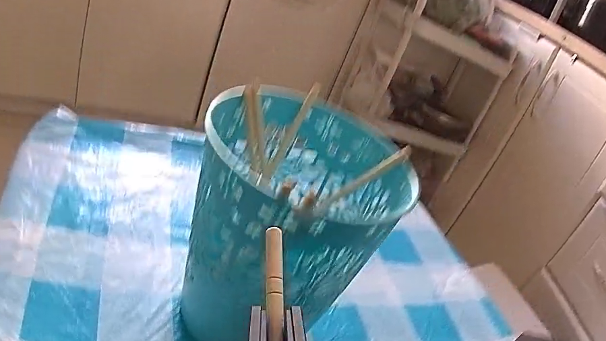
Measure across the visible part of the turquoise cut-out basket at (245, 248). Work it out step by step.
True span ≈ 10.9 cm
Edges: (192, 213), (385, 240)
Span in pixels = √((385 - 192)² + (240 - 213)²) = 195 px
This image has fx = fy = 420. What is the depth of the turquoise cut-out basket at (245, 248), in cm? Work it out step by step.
Distance from the camera = focal length · true span / span in pixels = 420 · 10.9 / 195 = 23.5 cm
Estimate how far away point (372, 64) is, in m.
1.011
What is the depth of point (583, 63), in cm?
72.7
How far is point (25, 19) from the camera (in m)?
0.902
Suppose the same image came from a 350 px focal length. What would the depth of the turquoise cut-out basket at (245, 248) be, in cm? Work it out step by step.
Distance from the camera = focal length · true span / span in pixels = 350 · 10.9 / 195 = 19.6 cm
